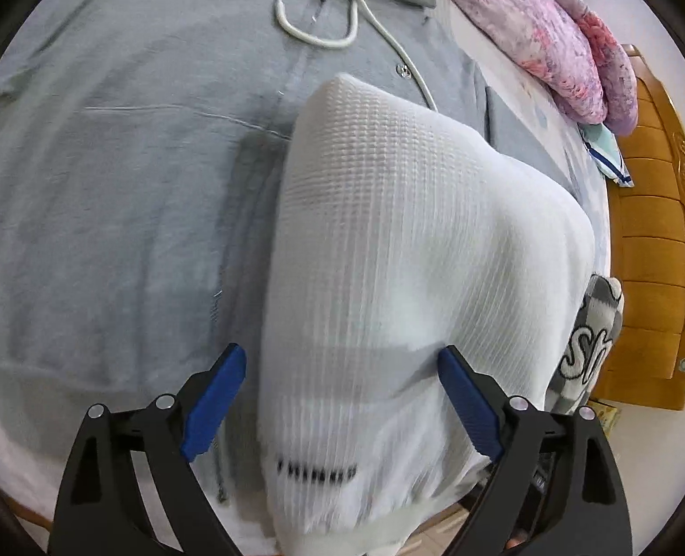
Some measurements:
<question>What's the camera's distance to point [321, 145]?
Options: 8.9 cm | 18.7 cm</question>
<answer>8.9 cm</answer>
<question>Distance from point [321, 145] to point [414, 264]?
Options: 5.4 cm | 9.9 cm | 3.0 cm | 1.6 cm</question>
<answer>5.4 cm</answer>
<question>Give the depth of point [414, 264] relative to the camera.
Options: 9.4 cm | 4.9 cm | 35.1 cm | 18.2 cm</question>
<answer>9.4 cm</answer>
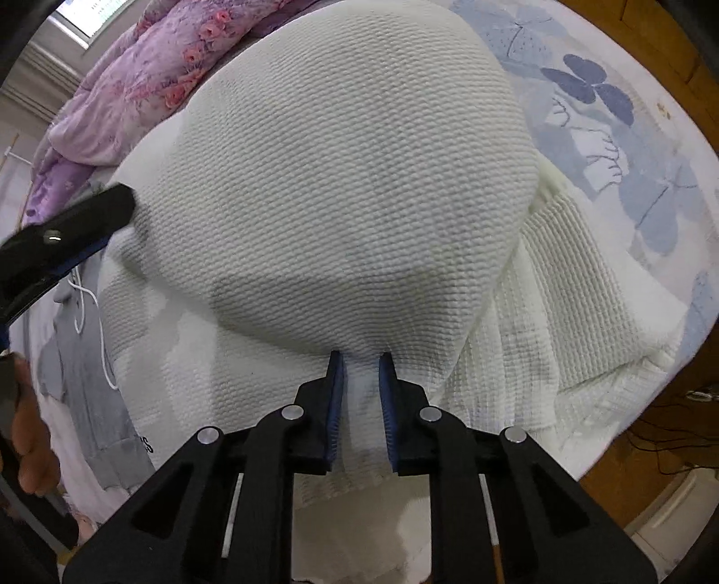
<question>What's the camera's distance to point [495, 186]?
Options: 8.5 cm | 4.2 cm | 17.0 cm</question>
<answer>8.5 cm</answer>
<question>Distance from point [357, 176] to point [495, 186]?
Options: 5.1 cm | 8.0 cm | 12.5 cm</question>
<answer>5.1 cm</answer>
<question>Give the depth of point [558, 114] relative to the camera.
Options: 20.9 cm | 34.9 cm | 7.5 cm | 12.5 cm</question>
<answer>20.9 cm</answer>
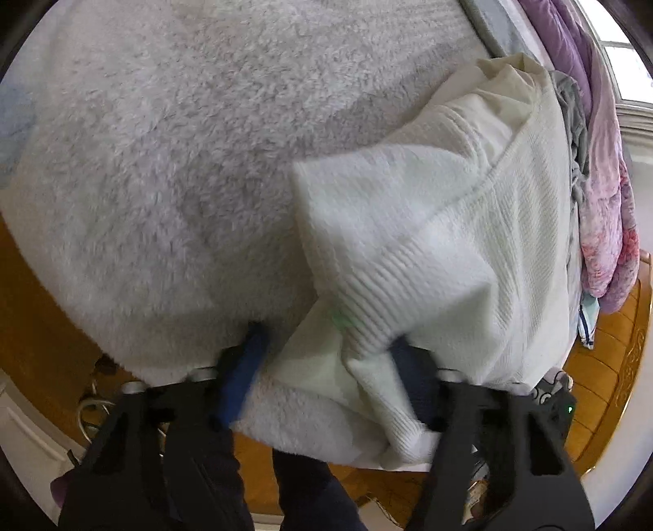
<question>What's the camera's distance to point [169, 95]?
Options: 7.2 cm | 11.0 cm | 16.8 cm | 4.7 cm</question>
<answer>7.2 cm</answer>
<question>Distance from point [254, 129] to point [153, 90]?
Options: 35.5 cm | 9.9 cm | 18.8 cm | 5.3 cm</question>
<answer>5.3 cm</answer>
<question>Give the depth of point [252, 286] relative to the camera.
Options: 10.8 cm | 5.9 cm | 3.2 cm</question>
<answer>10.8 cm</answer>
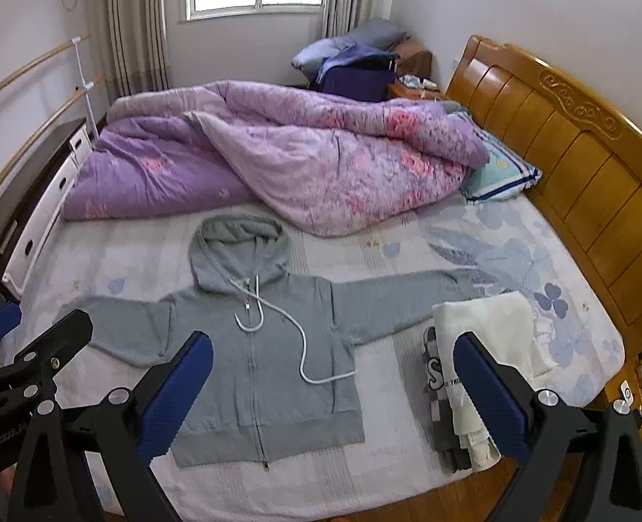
<question>What's the camera's distance to point [404, 18]?
Options: 213.8 cm | 98.0 cm</question>
<answer>213.8 cm</answer>
<question>Distance from point [560, 261] to point [404, 18]?
Options: 42.5 cm | 78.4 cm | 267.8 cm | 144.9 cm</question>
<answer>267.8 cm</answer>
<question>Give the depth of point [560, 261] relative to the camera.
Options: 145.7 cm | 89.4 cm | 54.8 cm</question>
<answer>89.4 cm</answer>
